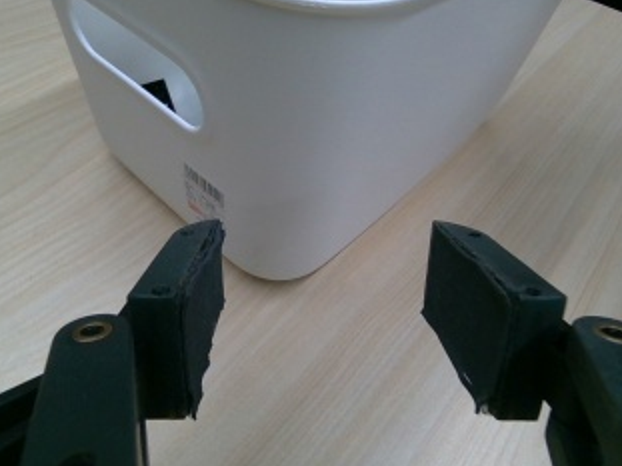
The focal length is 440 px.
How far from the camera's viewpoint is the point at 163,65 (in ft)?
0.911

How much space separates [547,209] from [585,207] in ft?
0.091

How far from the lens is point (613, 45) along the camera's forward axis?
43.7cm

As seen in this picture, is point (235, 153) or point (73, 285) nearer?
point (235, 153)

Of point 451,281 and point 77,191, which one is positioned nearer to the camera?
point 451,281

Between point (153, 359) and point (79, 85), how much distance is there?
29.5 centimetres

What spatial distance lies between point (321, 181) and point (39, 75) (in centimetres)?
26.5

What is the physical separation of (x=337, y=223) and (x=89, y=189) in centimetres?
15.2

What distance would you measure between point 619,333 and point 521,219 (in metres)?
0.223

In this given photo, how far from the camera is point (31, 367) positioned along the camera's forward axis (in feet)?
0.599

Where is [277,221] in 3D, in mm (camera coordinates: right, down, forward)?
(-14, -5, 173)

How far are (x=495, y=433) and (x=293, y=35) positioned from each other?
0.184 m

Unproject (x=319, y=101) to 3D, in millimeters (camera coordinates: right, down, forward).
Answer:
(2, -38, 125)

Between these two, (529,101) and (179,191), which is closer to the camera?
(179,191)

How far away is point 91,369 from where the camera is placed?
0.060 m

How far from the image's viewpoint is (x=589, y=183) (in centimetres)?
30.4

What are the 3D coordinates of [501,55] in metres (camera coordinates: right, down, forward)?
(0.095, -0.089, 0.221)

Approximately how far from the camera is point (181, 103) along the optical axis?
29.1 cm

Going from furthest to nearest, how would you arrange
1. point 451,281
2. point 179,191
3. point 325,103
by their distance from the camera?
point 179,191
point 325,103
point 451,281

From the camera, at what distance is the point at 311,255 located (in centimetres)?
20.0

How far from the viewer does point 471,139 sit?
0.318 meters

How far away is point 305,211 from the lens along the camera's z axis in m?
0.170

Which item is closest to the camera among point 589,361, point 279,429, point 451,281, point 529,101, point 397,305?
point 589,361
